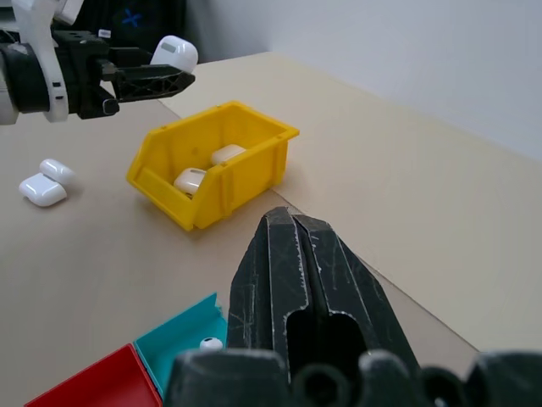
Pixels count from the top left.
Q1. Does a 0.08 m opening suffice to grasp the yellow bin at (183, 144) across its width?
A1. no

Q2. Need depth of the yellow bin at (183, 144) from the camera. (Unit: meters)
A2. 0.418 m

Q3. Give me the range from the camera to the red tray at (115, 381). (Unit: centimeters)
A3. 23.8 cm

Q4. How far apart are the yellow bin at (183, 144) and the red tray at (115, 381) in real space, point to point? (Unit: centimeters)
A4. 27.0 cm

